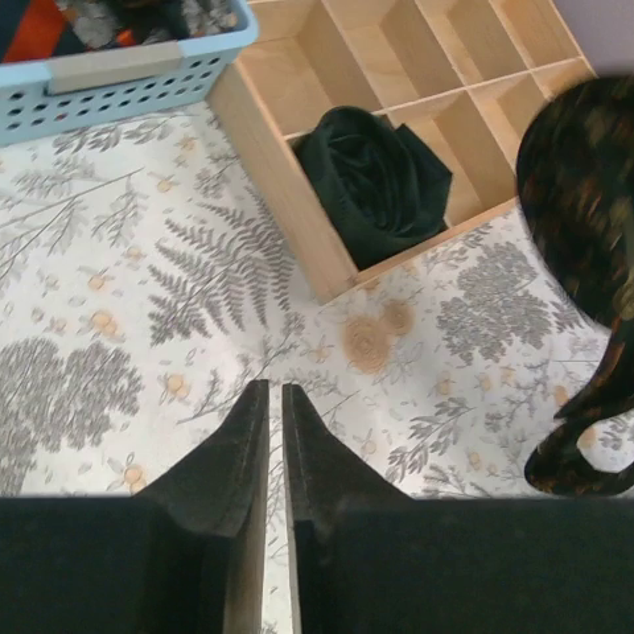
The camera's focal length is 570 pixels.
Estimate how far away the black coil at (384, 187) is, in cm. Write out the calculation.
Actual size: about 11.4 cm
Endpoints: (339, 106), (416, 244)
Apparent size = sqrt((416 - 339)^2 + (244 - 106)^2) = 158 px
Distance = focal length * actual size / apparent size = 570 * 11.4 / 158 = 41.1 cm
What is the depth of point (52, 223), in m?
0.354
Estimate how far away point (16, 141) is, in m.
0.359
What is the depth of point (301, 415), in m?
0.117
